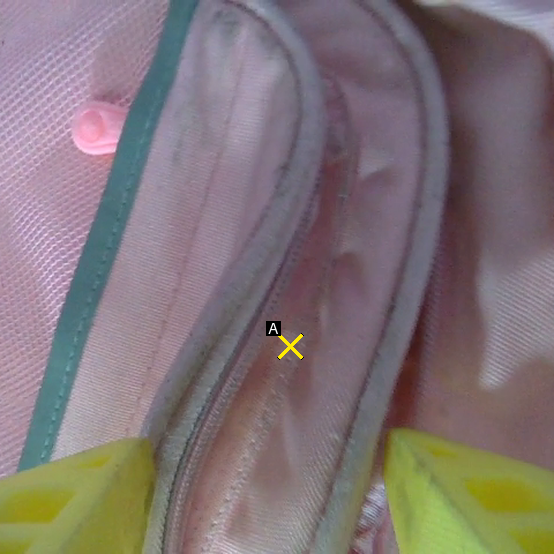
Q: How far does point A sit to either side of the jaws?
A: right 0.5 cm
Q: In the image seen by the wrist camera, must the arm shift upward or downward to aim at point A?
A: up
